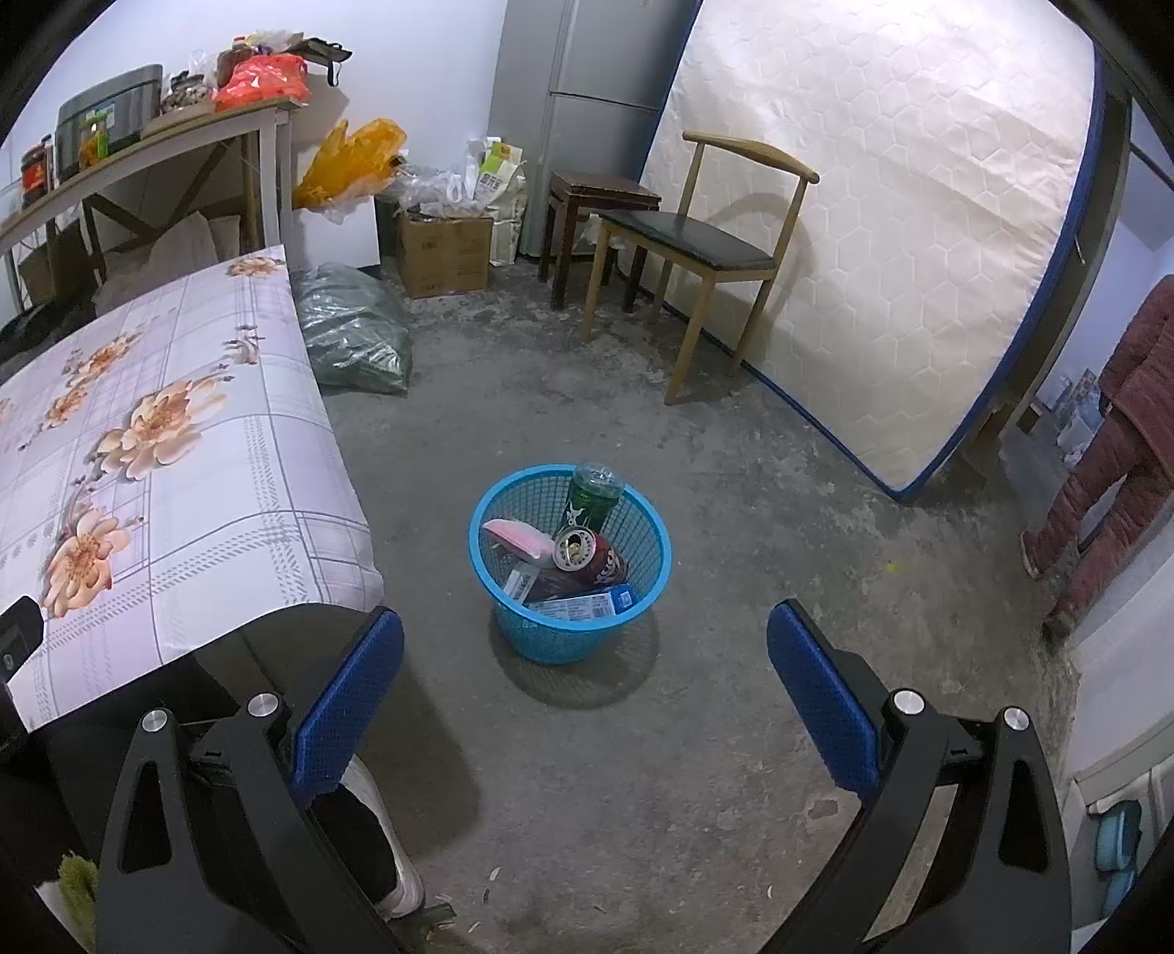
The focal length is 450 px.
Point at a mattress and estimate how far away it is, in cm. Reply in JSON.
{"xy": [238, 478], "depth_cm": 20.8}
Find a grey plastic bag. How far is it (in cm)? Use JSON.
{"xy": [348, 316], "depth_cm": 96.4}
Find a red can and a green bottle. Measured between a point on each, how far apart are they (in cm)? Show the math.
Red can: at (585, 555), depth ≈ 53.6 cm
Green bottle: at (596, 488), depth ≈ 58.2 cm
Difference across the image ≈ 8.1 cm
Depth difference = 58.2 − 53.6 = 4.6 cm
Distance = √(difference across the image² + depth difference²) = √(8.1² + 4.6²) = 9.3 cm
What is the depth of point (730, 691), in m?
0.657
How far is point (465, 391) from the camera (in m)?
1.071
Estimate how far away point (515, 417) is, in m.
1.031
